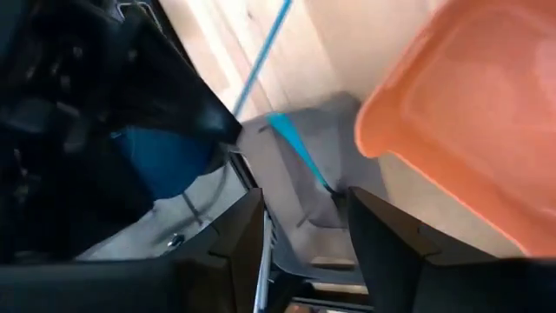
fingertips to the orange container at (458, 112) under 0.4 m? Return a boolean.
True
